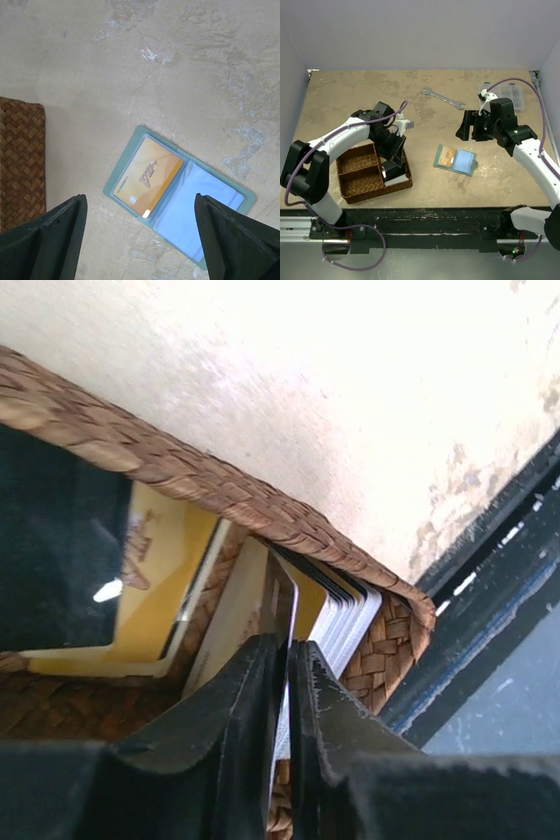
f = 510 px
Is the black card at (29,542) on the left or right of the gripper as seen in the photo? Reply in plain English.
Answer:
My answer: left.
